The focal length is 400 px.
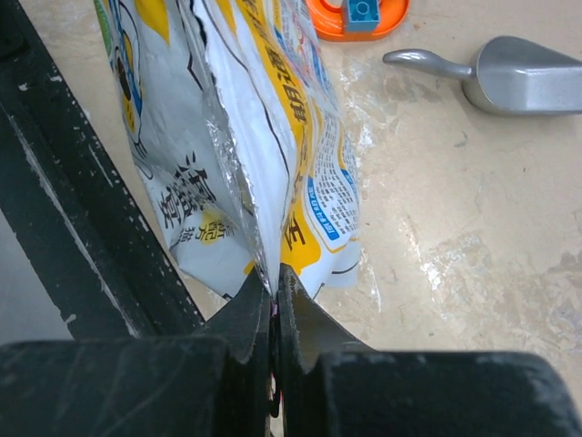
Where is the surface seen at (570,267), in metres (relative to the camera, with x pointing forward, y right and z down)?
(0.447, 0.313, 0.055)

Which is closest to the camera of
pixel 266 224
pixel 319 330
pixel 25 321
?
pixel 319 330

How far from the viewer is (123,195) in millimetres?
385

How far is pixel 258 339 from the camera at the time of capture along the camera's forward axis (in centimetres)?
7.9

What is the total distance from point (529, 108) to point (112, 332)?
0.489 metres

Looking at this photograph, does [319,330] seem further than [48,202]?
No

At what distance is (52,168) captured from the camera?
0.376 meters

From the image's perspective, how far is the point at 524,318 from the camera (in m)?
0.435

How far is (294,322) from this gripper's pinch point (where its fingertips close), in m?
0.059

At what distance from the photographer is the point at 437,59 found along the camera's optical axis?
396 millimetres

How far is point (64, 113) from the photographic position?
1.256ft

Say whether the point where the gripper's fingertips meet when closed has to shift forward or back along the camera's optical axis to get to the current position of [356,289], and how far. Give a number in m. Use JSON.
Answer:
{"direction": "forward", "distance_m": 0.264}

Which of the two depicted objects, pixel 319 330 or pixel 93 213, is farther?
pixel 93 213

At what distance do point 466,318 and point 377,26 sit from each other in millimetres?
319

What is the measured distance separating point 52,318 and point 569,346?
1.777ft

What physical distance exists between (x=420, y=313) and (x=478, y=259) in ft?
0.291

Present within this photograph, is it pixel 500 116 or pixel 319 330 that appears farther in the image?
pixel 500 116

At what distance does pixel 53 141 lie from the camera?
37.9 centimetres

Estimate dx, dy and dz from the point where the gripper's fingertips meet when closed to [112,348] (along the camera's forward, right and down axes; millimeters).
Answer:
(-115, -9, -17)

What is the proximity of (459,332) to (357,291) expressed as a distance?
12.0 centimetres

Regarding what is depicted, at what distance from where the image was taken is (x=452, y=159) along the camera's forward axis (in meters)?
0.437

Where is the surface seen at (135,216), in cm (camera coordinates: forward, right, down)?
(38.5, -15.4, -0.2)

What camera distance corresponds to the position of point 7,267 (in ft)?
1.184

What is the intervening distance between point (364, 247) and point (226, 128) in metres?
0.323

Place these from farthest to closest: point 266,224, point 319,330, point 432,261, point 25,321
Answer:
point 432,261 > point 25,321 > point 266,224 > point 319,330

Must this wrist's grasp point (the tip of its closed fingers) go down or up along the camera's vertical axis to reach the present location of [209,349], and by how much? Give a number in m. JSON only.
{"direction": "up", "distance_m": 0.016}

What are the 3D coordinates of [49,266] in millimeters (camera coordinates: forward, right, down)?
(366, -230, 45)
